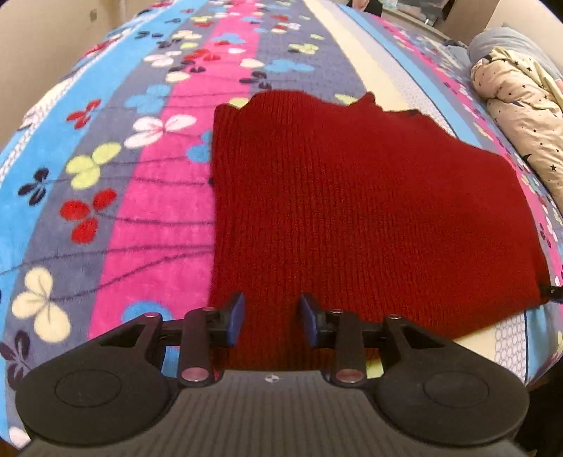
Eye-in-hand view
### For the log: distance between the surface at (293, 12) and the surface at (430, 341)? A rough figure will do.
Approximately 100 centimetres

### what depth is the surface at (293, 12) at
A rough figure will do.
Approximately 66 centimetres

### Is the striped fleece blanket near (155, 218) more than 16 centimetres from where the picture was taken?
Yes

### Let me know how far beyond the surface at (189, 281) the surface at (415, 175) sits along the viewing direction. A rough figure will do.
Approximately 5 centimetres

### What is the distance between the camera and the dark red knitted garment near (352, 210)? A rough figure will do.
Approximately 20 centimetres

